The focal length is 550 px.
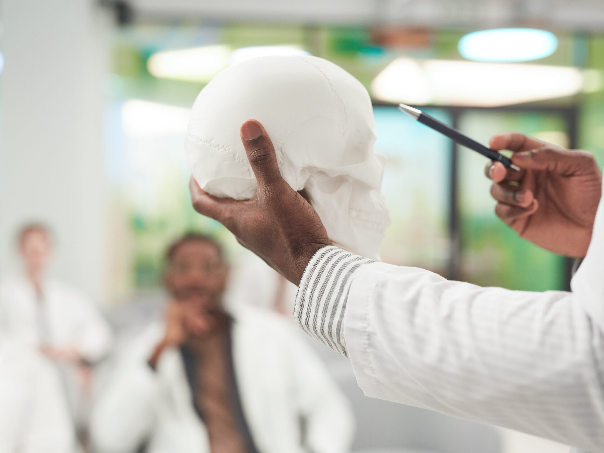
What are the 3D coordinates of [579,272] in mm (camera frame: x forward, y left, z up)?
(547, -274, -45)

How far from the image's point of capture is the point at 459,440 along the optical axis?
2249 mm

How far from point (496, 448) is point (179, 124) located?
3737mm

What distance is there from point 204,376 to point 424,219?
3384 millimetres

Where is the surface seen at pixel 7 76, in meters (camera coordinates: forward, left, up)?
(4.07, 2.21, 1.12)

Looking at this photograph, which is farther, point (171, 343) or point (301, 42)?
point (301, 42)

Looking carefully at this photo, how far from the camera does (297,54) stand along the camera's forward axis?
90cm

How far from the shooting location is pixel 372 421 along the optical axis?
2460 mm

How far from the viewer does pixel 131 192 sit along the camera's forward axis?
4.76 meters

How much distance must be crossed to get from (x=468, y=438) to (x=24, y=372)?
173 cm

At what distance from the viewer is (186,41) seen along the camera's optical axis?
15.6 ft

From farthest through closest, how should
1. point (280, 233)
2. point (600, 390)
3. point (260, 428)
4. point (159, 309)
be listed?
1. point (159, 309)
2. point (260, 428)
3. point (280, 233)
4. point (600, 390)

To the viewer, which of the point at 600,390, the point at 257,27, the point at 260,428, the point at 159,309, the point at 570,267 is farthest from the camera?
the point at 570,267

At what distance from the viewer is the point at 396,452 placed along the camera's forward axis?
235 cm

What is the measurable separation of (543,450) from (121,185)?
373 centimetres

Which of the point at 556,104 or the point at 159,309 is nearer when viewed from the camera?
the point at 159,309

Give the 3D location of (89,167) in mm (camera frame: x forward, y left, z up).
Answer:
(4413, 1719, 482)

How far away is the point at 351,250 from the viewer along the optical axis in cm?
87

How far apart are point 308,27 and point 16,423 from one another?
3.91 metres

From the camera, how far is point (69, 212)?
13.8 feet

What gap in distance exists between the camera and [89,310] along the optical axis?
3.90 metres

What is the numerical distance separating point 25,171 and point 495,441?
3.70m

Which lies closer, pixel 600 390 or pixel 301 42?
pixel 600 390
